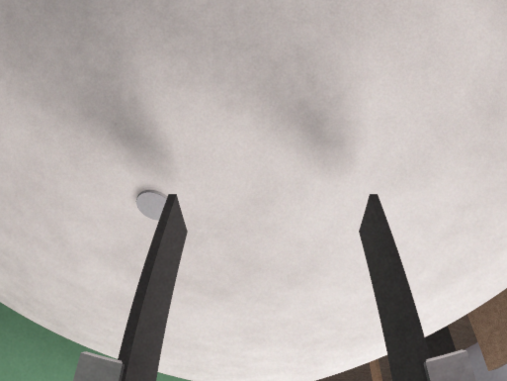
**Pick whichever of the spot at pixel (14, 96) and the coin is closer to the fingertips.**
Of the spot at pixel (14, 96) and the coin, the fingers are closer to the coin.

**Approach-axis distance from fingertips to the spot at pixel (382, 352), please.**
Looking down the gripper's axis, the fingertips are behind the spot at pixel (382, 352) by 19 mm.

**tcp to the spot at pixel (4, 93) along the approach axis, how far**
For the fingertips to be even with the spot at pixel (4, 93), the arm must advance 17 mm.

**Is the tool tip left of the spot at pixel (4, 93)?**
no

